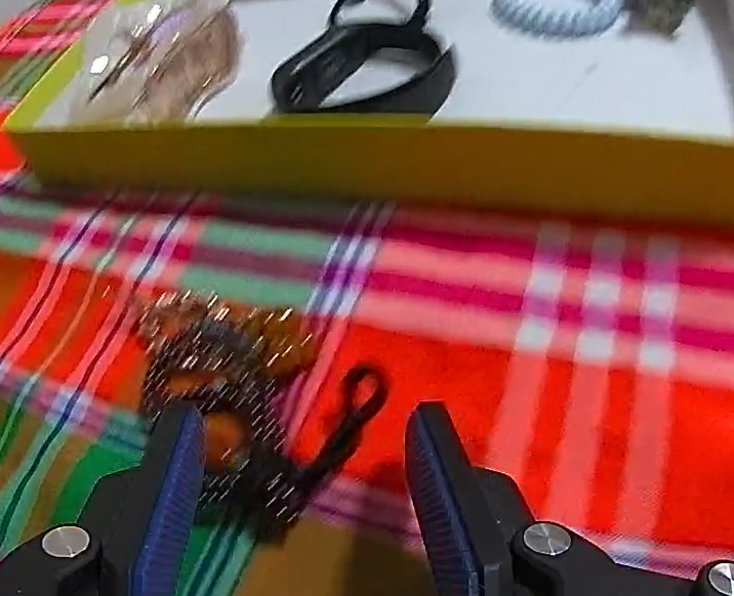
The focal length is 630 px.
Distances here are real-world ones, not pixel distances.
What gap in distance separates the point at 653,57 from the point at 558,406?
0.473 feet

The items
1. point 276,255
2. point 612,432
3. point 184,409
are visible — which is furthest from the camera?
point 276,255

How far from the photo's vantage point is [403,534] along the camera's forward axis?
128mm

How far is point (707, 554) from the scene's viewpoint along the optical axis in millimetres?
111

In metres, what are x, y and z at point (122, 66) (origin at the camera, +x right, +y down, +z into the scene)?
(-0.095, -0.092, 0.224)

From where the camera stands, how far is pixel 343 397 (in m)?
0.151

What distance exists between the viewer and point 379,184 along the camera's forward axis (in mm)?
182

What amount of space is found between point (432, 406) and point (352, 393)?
1.44 inches

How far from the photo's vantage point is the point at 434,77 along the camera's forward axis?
19.7cm

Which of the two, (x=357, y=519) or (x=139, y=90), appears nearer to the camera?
(x=357, y=519)

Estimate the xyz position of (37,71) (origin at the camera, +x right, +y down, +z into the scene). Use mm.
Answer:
(-182, -126, 302)

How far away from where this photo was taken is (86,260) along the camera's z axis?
7.80 inches

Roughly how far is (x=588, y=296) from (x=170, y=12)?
0.654 feet

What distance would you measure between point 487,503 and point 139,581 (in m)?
0.051

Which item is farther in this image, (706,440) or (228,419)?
(228,419)

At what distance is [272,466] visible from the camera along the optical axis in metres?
0.136

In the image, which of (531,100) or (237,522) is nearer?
(237,522)

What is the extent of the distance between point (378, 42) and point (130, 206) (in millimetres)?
111

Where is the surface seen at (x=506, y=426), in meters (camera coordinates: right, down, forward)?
(0.032, 0.029, 0.139)

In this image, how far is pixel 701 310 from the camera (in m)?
0.146

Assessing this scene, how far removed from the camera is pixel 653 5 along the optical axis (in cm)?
21.2

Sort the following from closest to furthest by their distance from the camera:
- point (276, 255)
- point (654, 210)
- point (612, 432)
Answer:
point (612, 432)
point (654, 210)
point (276, 255)

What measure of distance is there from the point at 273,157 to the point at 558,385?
4.10 inches
